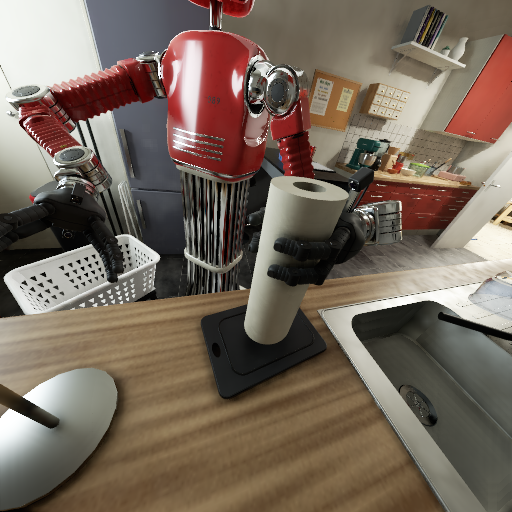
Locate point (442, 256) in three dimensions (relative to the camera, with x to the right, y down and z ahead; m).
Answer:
(2.848, 0.008, 2.846)

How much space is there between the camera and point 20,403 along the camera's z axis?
0.19 m

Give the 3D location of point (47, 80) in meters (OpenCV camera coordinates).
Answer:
(-1.295, -1.090, 1.158)

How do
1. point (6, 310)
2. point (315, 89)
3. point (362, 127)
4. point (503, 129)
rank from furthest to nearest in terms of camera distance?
1. point (503, 129)
2. point (362, 127)
3. point (315, 89)
4. point (6, 310)

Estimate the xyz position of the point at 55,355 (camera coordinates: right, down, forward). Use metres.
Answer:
(-0.320, 0.159, 0.297)

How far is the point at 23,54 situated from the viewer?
3.536 feet

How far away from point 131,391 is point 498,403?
2.618ft

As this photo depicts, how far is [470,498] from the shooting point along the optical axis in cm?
23.8

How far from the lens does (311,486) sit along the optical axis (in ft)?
0.75

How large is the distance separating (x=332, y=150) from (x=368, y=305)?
105.17 inches

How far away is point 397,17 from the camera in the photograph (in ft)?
6.17

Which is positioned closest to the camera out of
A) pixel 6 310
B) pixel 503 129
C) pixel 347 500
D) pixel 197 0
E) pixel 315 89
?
pixel 347 500

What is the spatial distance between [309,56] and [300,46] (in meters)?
0.13

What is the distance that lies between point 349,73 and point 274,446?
3063 millimetres

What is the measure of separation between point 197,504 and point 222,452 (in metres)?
0.05

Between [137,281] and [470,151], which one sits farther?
[470,151]

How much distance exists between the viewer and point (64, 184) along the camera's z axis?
1.104ft

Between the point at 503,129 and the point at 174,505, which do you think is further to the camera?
the point at 503,129

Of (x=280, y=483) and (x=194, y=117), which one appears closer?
(x=280, y=483)

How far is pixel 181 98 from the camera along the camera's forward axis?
1.864 ft

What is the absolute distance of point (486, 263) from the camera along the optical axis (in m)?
0.80

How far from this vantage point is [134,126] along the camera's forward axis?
4.014 feet

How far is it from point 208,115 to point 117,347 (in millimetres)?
618
